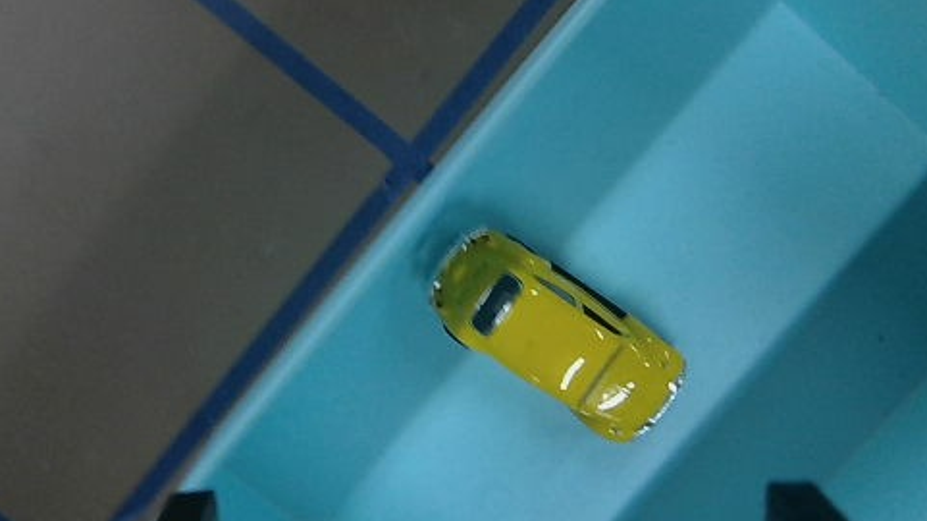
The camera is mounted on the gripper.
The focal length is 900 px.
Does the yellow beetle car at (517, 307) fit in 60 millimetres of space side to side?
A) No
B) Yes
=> B) Yes
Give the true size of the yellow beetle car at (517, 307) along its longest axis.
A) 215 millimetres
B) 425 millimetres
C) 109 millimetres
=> C) 109 millimetres
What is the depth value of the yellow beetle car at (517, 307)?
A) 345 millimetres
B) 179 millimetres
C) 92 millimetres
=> A) 345 millimetres
